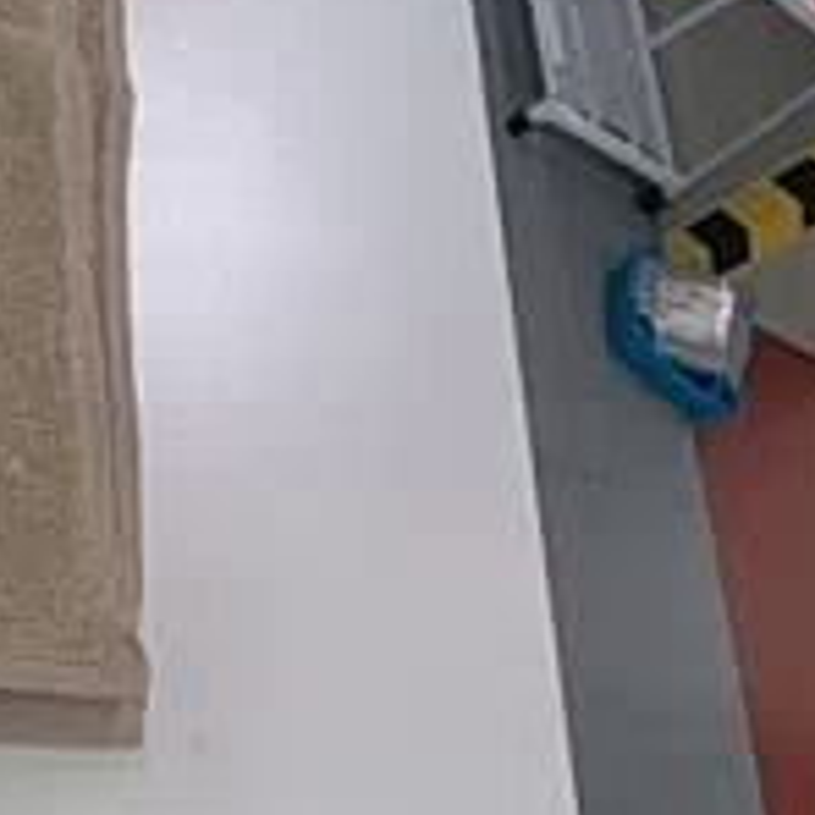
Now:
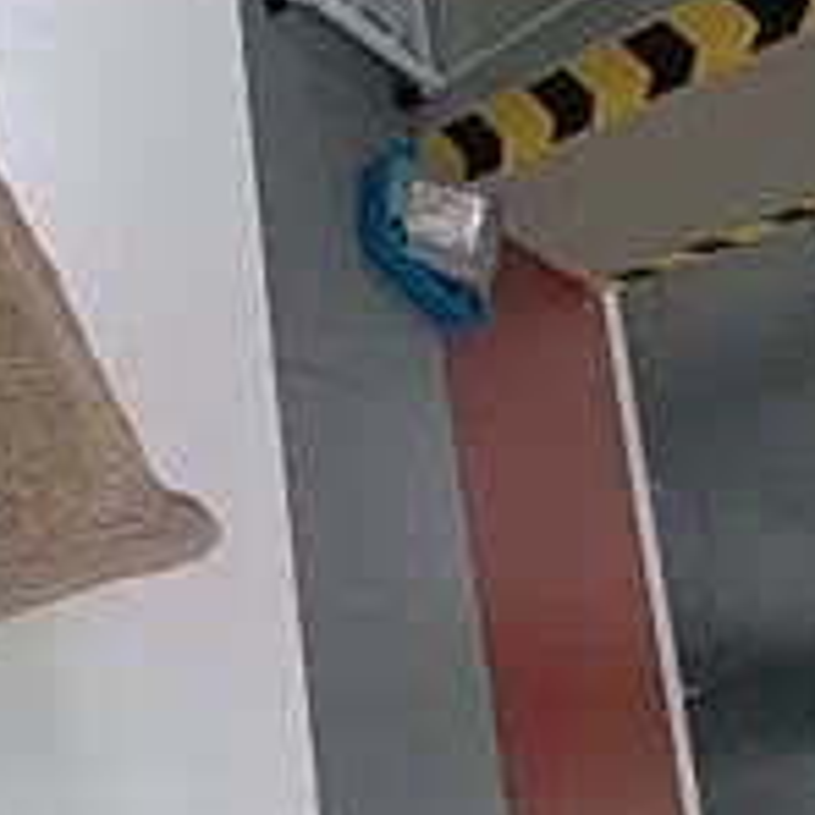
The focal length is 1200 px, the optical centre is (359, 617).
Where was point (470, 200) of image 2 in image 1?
[719, 294]
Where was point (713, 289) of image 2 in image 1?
out of view
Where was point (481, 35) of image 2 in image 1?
[724, 134]
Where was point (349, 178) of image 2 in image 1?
[595, 286]
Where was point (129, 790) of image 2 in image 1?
[402, 807]
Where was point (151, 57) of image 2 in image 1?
[409, 154]
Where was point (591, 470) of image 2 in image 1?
out of view
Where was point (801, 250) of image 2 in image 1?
out of view
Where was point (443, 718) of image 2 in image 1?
out of view
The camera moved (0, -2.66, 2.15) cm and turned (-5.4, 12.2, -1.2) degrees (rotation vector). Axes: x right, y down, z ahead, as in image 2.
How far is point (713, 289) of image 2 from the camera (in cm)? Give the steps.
In image 1: out of view, so can't triangulate
Depth by eye ≈ 389.3 cm
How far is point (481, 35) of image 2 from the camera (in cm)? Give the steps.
In image 1: (724, 134)
Lens distortion: small
Without the rotation = (724, 134) rotated by (5.4, -12.2, 1.2) degrees = (478, 26)
Disparity in y = 26 − 35 = -9 px, too small to triangulate
Depth by eye ≈ 224.0 cm
